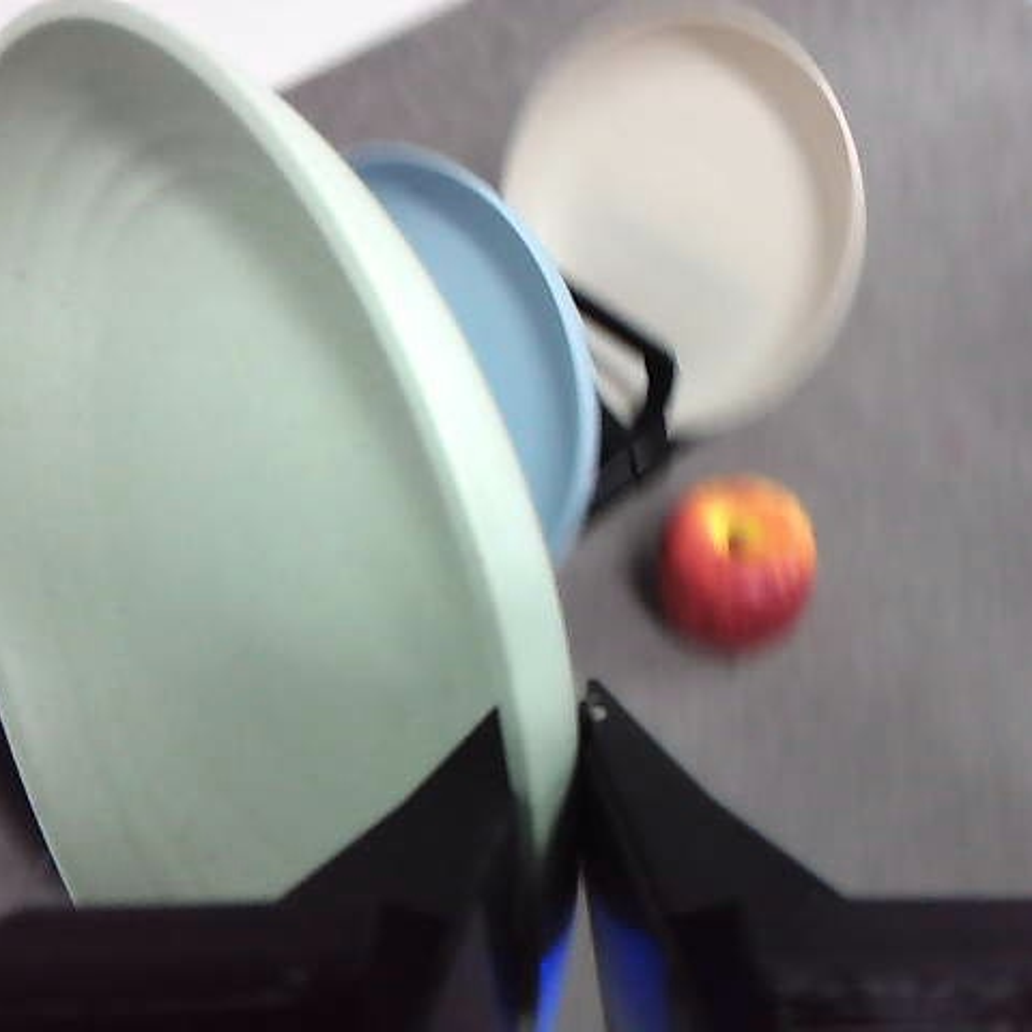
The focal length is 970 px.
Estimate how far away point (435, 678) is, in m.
0.145
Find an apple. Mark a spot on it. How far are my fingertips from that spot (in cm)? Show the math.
Where the fingertips would meet: at (556, 715), depth ≈ 13.3 cm
Apple: at (736, 562), depth ≈ 41.0 cm
Ahead = object depth − fingertip depth = 41.0 − 13.3 = 27.7 cm
Right of the fingertips ≈ 7.5 cm
Down from the fingertips ≈ -0.8 cm
Straight-line distance = √(ahead² + right² + down²) = √(27.7² + 7.5² + (-0.8)²) = 28.7 cm
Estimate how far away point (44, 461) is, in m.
0.208
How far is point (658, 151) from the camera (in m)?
0.504
